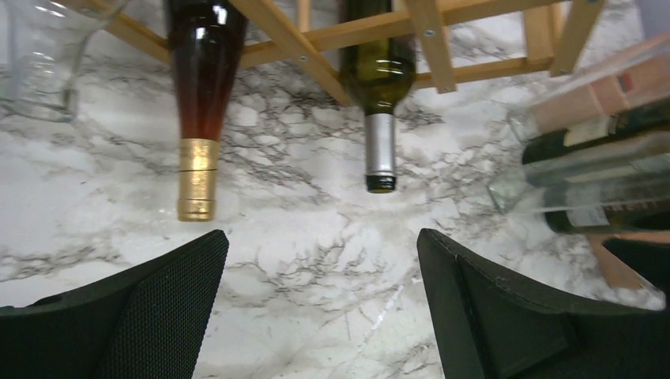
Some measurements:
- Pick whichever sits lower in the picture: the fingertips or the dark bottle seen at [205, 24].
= the fingertips
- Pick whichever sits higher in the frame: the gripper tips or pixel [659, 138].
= pixel [659, 138]
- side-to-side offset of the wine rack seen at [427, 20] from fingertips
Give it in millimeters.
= right by 71
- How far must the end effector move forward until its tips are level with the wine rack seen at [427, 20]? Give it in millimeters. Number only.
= 165
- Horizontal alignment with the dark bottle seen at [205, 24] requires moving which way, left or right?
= left
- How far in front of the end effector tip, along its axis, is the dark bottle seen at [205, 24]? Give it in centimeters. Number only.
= 17.7
